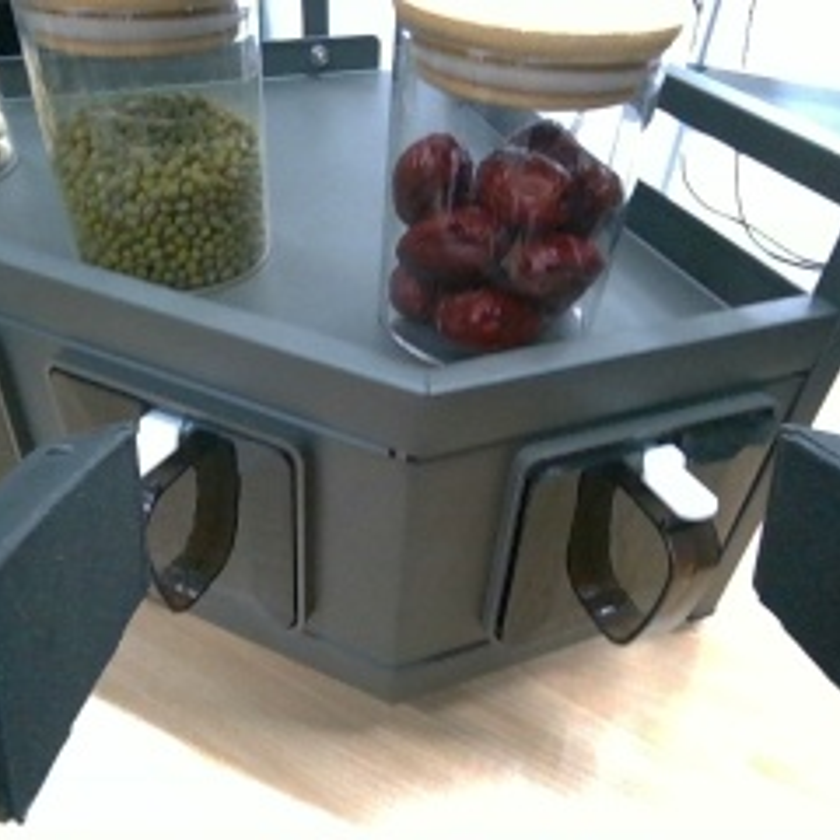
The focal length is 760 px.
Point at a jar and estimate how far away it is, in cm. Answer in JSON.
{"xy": [526, 75], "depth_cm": 15.8}
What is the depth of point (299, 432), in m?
0.194
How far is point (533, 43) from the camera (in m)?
0.152
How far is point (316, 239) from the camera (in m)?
0.268
